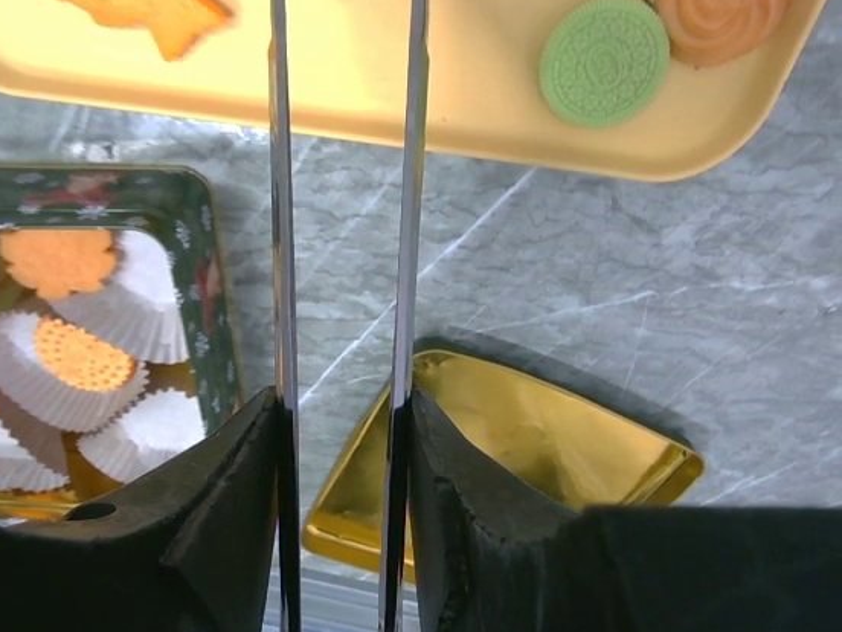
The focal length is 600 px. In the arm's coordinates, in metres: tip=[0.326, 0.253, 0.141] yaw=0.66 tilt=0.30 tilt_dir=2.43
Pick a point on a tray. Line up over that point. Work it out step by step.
Tray: at (23, 43)
Where the gripper would land: (373, 204)
Gap right in the picture ≈ -0.132 m
Gap up in the picture ≈ 0.065 m
Picture right, in the arm's axes = (cos(yaw), sin(yaw)) = (cos(0.66), sin(0.66)) = (0.790, 0.613)
Picture up, in the arm's axes = (-sin(yaw), cos(yaw)) = (-0.613, 0.790)
Move = gap right × picture right + gap up × picture up = -0.132 × (0.790, 0.613) + 0.065 × (-0.613, 0.790) = (-0.144, -0.030) m
Goal = tip + move = (0.326, 0.253) + (-0.144, -0.030) = (0.182, 0.223) m
Distance to move = √((-0.144)² + (-0.030)²) = 0.147 m
Lined up before moving (within 0.02 m)? 0.147 ≥ 0.02, so no
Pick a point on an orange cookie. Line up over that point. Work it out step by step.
Orange cookie: at (54, 261)
Where the gripper would land: (373, 204)
Gap right in the picture ≈ -0.135 m
Gap up in the picture ≈ -0.018 m
Picture right, in the arm's axes = (cos(yaw), sin(yaw)) = (cos(0.66), sin(0.66)) = (0.790, 0.613)
Picture up, in the arm's axes = (-sin(yaw), cos(yaw)) = (-0.613, 0.790)
Move = gap right × picture right + gap up × picture up = -0.135 × (0.790, 0.613) + (-0.018) × (-0.613, 0.790) = (-0.096, -0.097) m
Goal = tip + move = (0.326, 0.253) + (-0.096, -0.097) = (0.230, 0.156) m
Distance to move = √((-0.096)² + (-0.097)²) = 0.136 m
Lined up before moving (within 0.02 m)? 0.136 ≥ 0.02, so no
